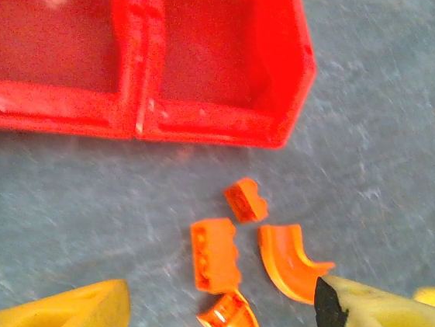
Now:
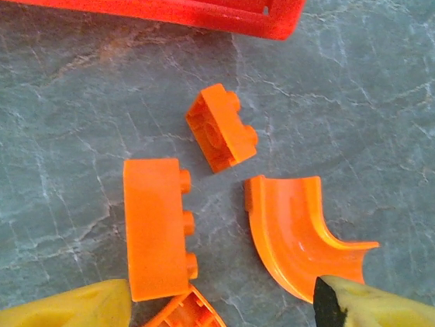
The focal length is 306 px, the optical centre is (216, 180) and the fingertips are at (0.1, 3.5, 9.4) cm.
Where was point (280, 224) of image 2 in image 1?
[279, 253]
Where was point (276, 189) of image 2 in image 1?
[276, 232]
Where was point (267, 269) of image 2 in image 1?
[271, 280]
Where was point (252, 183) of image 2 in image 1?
[262, 229]
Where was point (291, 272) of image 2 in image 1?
[287, 281]
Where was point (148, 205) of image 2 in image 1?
[213, 243]
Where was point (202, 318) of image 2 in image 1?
[239, 307]
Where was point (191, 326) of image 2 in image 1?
[233, 312]
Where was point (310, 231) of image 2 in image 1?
[296, 257]
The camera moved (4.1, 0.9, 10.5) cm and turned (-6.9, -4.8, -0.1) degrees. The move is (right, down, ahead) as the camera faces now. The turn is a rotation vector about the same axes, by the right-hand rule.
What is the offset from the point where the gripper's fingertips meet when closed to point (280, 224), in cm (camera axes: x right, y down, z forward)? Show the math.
In image 1: (279, 253)
Lens distortion: small, but the shift is too small to rely on once the turn is undone
Estimated depth ≈ 14.0 cm
Right of the camera = (x - centre x) · depth / focal length = (280 - 216) · 14.0 / 306 = 2.9 cm
Down from the camera = (y - centre y) · depth / focal length = (224 - 180) · 14.0 / 306 = 2.0 cm
Offset = (right, down, depth) - fingertips = (2.9, 2.0, 14.0) - (0.1, 3.5, 9.4) = (2.8, -1.5, 4.6) cm
Would the fingertips close on that exact spot? no
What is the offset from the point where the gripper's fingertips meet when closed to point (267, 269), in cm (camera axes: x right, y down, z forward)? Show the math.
In image 1: (271, 280)
Lens distortion: small
With the camera's turn undone = (271, 280) rotated by (6.9, 4.8, 0.1) degrees = (296, 242)
Disparity in x = 296 - 267 = 29 px
Pixels from centre = 296 - 216 = 80 px
Depth = (focal length · move right - pixels from centre · move ahead) / disparity = (306 · 4.1 - 80 · 10.5) / 29 = (1254.6 - 840) / 29 = 414.6 / 29 = 14.3 cm
Right of the camera = (x - centre x) · depth / focal length = (267 - 216) · 14.3 / 306 = 2.4 cm
Down from the camera = (y - centre y) · depth / focal length = (269 - 180) · 14.3 / 306 = 4.2 cm
Offset = (right, down, depth) - fingertips = (2.4, 4.2, 14.3) - (0.1, 3.5, 9.4) = (2.3, 0.7, 4.9) cm
Would the fingertips close on that exact spot? no
